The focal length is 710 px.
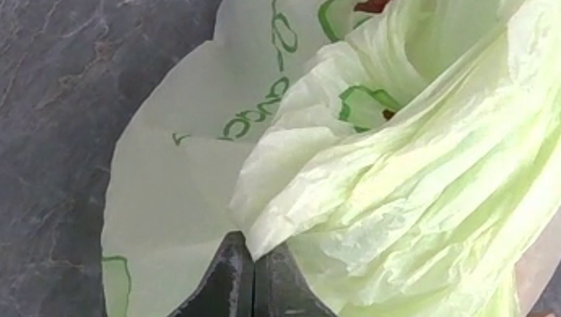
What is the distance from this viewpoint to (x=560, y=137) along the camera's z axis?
15.1cm

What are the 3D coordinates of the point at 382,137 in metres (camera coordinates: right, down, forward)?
(0.020, -0.004, 0.140)

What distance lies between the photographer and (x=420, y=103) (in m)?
0.145

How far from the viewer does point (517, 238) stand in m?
0.149

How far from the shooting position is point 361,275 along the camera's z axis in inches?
5.75

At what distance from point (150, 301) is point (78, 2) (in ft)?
0.617

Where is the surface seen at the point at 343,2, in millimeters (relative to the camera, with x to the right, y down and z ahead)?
(18, -46, 208)

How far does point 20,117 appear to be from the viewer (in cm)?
30.8

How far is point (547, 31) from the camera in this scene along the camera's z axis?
0.498 feet

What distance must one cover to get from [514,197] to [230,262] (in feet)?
0.212

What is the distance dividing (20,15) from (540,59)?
0.246 m

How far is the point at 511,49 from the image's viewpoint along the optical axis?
5.69 inches

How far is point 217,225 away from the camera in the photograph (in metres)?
0.173

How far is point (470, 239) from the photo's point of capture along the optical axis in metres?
0.147

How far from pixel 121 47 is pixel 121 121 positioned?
3.6 cm

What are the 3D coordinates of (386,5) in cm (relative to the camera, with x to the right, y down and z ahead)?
(2.9, -4.2, 19.3)

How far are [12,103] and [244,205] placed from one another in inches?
8.19

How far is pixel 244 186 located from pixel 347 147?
0.070 ft
